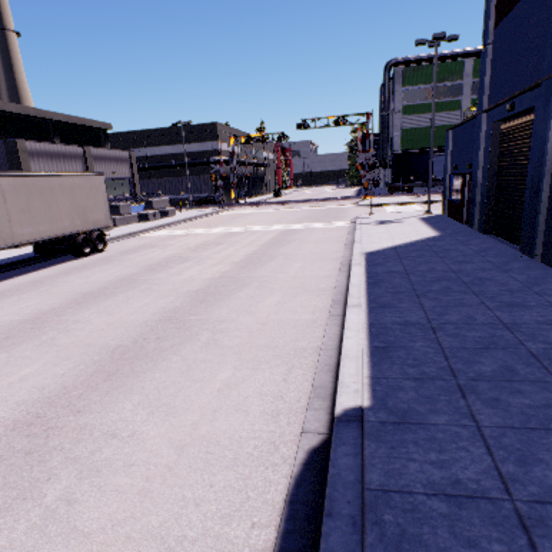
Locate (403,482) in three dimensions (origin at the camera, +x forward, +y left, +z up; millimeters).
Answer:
(4083, -1188, -1930)

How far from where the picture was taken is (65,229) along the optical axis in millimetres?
21130

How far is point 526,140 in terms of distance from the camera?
660 inches

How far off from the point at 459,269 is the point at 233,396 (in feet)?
29.7

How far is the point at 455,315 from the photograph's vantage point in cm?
907

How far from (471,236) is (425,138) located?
46.2 meters

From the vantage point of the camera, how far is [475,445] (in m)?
4.63

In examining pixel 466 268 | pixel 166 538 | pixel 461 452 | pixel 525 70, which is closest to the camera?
pixel 166 538

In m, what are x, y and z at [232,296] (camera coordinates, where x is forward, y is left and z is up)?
(12.83, 1.24, -0.65)

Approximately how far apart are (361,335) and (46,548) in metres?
5.81

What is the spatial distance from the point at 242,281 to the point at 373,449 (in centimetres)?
1059

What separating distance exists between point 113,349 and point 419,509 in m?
6.94

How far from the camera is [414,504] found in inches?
149

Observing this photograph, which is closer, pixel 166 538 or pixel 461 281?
pixel 166 538

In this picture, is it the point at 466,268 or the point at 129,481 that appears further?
the point at 466,268

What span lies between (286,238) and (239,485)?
21317 millimetres

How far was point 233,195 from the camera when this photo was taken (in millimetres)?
66614

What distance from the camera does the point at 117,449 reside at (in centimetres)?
533

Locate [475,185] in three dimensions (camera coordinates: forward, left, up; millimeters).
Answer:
(21575, -8910, 3902)

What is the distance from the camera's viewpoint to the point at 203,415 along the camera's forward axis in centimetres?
609

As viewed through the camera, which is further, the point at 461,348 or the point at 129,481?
the point at 461,348

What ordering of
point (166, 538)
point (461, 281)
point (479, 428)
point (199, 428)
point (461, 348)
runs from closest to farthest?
point (166, 538), point (479, 428), point (199, 428), point (461, 348), point (461, 281)

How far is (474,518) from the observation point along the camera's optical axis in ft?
11.8
